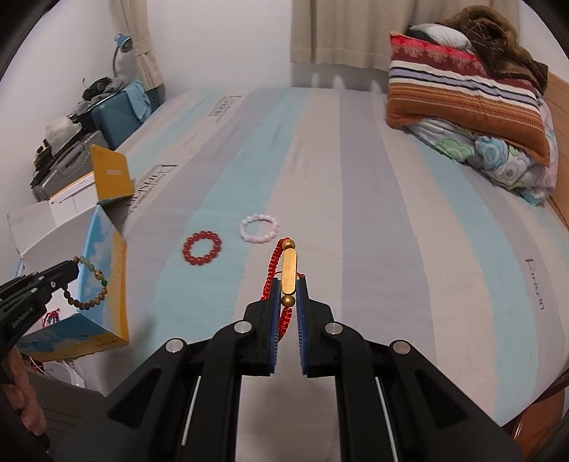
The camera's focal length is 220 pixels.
depth from camera for the point at (451, 288)
A. 30 cm B. 53 cm C. 17 cm D. 96 cm
Answer: A. 30 cm
Is it the point at (363, 305) or the point at (415, 191) that's farther from the camera?
A. the point at (415, 191) B. the point at (363, 305)
Answer: A. the point at (415, 191)
In terms of depth, which comes first from the camera: the point at (274, 356) or the point at (434, 95)?
A. the point at (434, 95) B. the point at (274, 356)
Answer: B. the point at (274, 356)
Find which of the point at (443, 248) and the point at (372, 114) lies farther from the camera.
A. the point at (443, 248) B. the point at (372, 114)
Answer: B. the point at (372, 114)
Q: distance between the point at (372, 114) and the point at (415, 191)?
A. 49 cm B. 23 cm C. 11 cm D. 5 cm
Answer: A. 49 cm
Calculate the distance from the point at (274, 356) to the point at (363, 305).
A. 26 cm B. 54 cm
Answer: A. 26 cm
